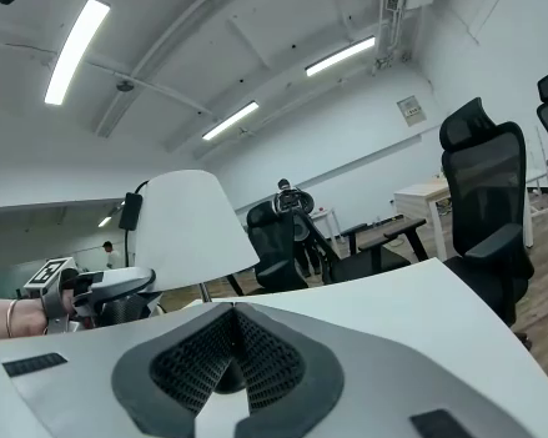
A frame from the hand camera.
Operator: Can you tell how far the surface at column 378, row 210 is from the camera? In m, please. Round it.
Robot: 3.7
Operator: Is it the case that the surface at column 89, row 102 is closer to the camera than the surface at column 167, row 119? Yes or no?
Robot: Yes.
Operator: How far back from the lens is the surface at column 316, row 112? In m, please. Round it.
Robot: 3.6
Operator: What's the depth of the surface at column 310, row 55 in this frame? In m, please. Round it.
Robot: 2.5
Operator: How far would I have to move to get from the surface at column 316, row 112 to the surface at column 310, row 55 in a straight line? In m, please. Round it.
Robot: 1.2
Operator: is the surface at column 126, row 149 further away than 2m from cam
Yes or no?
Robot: Yes.
